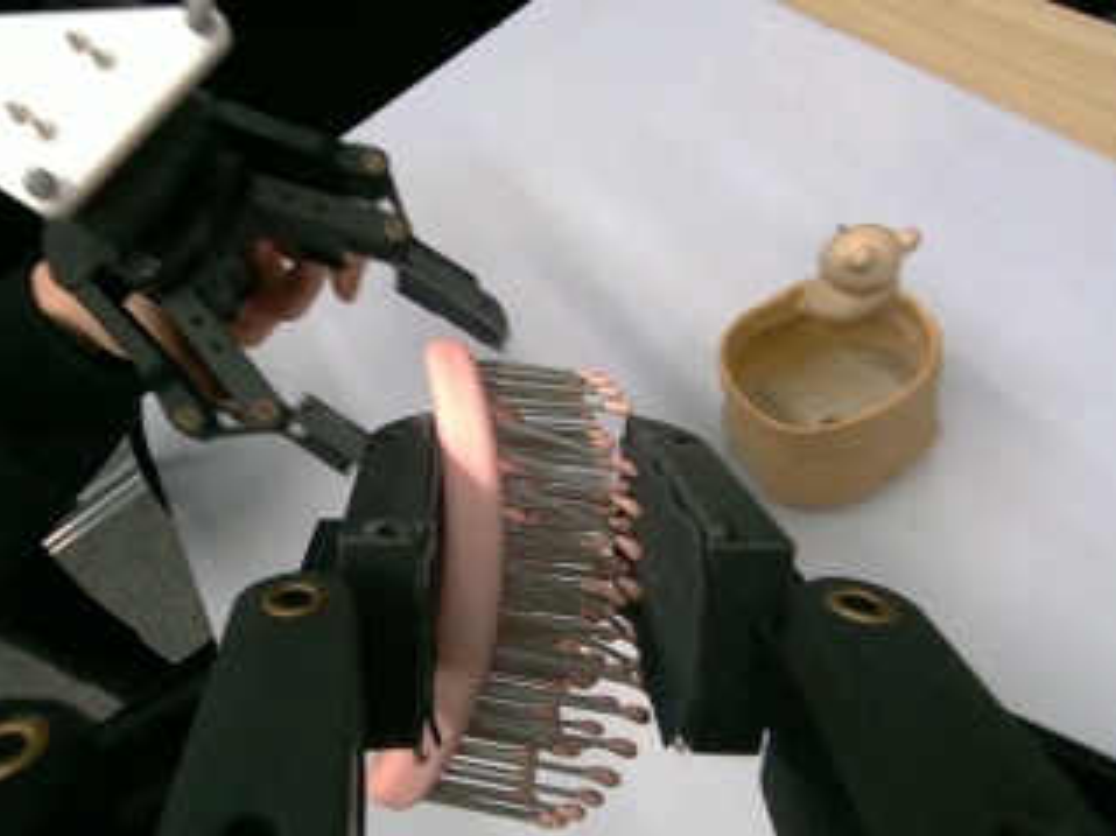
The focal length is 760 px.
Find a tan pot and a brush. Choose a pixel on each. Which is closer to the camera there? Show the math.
Tan pot: pixel (827, 386), depth ≈ 32.5 cm
Brush: pixel (533, 634), depth ≈ 9.6 cm
Comparison: 9.6 < 32.5
Closer: brush
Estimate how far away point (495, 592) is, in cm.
8.9
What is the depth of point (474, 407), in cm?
9.5
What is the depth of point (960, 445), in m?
0.321
